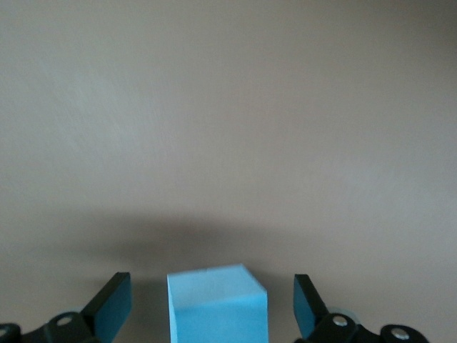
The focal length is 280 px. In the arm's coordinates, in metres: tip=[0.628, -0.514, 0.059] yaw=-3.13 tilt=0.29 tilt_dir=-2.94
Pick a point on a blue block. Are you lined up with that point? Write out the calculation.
Blue block: pixel (216, 304)
Where the gripper would land: (197, 251)
Offset right in the picture ≈ -0.001 m
Offset up in the picture ≈ -0.010 m
Picture right, in the arm's axes = (cos(yaw), sin(yaw)) = (cos(-3.13), sin(-3.13)) = (-1.000, -0.012)
Picture up, in the arm's axes = (-sin(yaw), cos(yaw)) = (0.012, -1.000)
Move = offset right × picture right + offset up × picture up = -0.001 × (-1.000, -0.012) + (-0.010) × (0.012, -1.000) = (0.001, 0.010) m
Goal = tip + move = (0.628, -0.514) + (0.001, 0.010) = (0.629, -0.504) m
Length of the move = √(0.001² + 0.010²) = 0.010 m
Lined up (within 0.02 m)? 0.010 < 0.02, so yes
